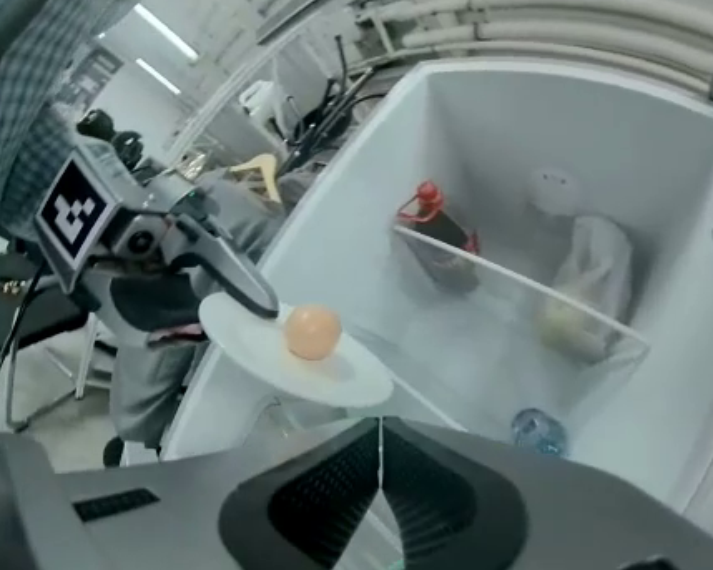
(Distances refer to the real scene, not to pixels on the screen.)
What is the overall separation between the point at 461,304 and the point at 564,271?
263 millimetres

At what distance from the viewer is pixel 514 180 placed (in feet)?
1.33

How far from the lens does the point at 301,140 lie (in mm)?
711

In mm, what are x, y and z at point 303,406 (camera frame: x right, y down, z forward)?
(-106, 233, 454)

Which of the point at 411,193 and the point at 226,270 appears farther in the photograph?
the point at 411,193

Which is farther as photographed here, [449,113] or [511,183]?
[511,183]

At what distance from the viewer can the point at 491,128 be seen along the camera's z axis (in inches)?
13.64

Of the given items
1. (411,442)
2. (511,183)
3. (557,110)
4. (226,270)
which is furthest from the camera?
(511,183)

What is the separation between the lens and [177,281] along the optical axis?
0.641ft

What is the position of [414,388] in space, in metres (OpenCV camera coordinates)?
(0.140, 0.252, 0.575)

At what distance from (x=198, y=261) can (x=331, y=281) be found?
8.98 inches

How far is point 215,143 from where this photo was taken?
137.8 centimetres

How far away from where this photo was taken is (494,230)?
1.877 ft

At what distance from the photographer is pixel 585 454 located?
0.19m

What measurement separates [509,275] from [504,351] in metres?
0.29

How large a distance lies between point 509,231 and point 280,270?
0.52m

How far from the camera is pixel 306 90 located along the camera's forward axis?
1173mm

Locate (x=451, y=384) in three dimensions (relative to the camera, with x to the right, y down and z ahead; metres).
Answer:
(0.218, 0.232, 0.534)

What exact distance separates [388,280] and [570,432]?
0.41 m

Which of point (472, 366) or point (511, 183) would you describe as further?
point (472, 366)

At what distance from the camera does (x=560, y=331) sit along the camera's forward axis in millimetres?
345

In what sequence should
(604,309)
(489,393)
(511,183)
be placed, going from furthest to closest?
(489,393), (511,183), (604,309)

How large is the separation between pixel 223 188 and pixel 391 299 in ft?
1.93
